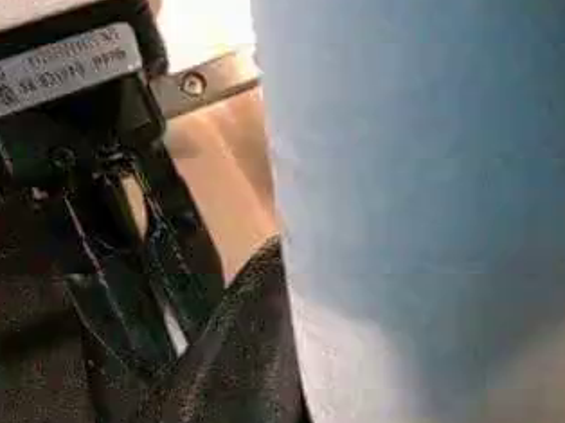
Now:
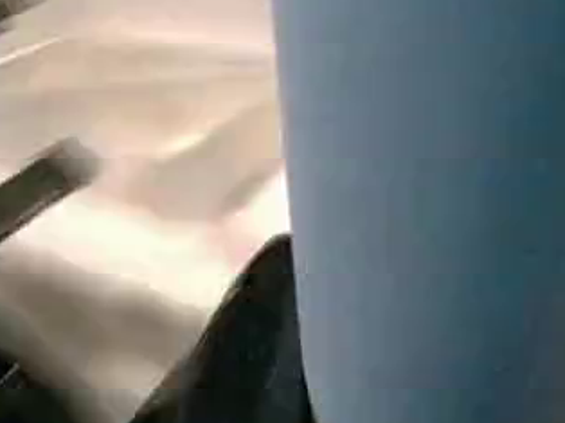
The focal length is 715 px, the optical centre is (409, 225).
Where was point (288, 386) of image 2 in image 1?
on the gripper
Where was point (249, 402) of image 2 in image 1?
on the gripper
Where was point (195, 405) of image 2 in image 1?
on the gripper
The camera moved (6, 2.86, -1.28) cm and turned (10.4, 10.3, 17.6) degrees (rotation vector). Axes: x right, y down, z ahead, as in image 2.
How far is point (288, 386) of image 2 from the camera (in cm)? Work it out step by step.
Match in image 1: it moves with the camera, so can't triangulate
Depth by eye ~ 7.0 cm
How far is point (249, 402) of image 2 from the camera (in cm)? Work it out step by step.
Match in image 1: it moves with the camera, so can't triangulate
Depth by eye ~ 6.7 cm
